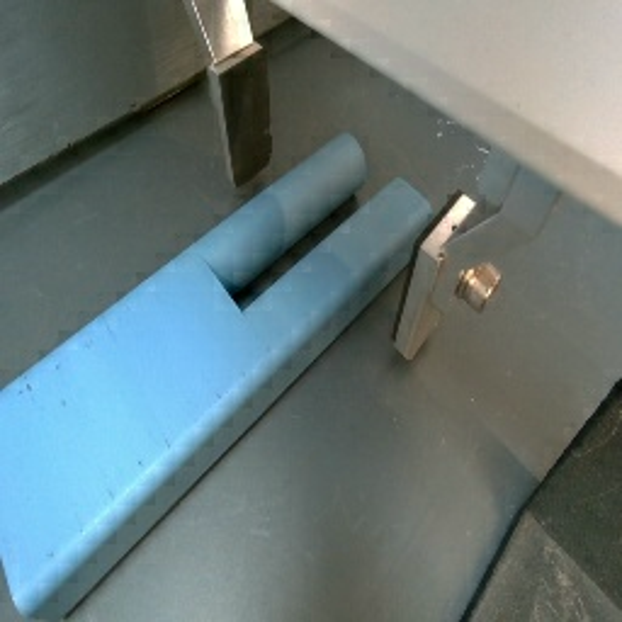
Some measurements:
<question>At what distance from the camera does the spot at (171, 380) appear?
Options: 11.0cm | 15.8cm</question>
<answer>11.0cm</answer>
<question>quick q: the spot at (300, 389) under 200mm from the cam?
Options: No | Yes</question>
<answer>Yes</answer>
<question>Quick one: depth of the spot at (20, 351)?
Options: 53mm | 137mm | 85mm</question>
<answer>137mm</answer>
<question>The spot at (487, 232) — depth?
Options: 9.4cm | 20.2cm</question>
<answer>9.4cm</answer>
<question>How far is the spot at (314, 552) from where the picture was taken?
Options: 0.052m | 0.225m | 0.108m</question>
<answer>0.108m</answer>
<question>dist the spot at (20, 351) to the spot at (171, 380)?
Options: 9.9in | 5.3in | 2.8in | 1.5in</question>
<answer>2.8in</answer>
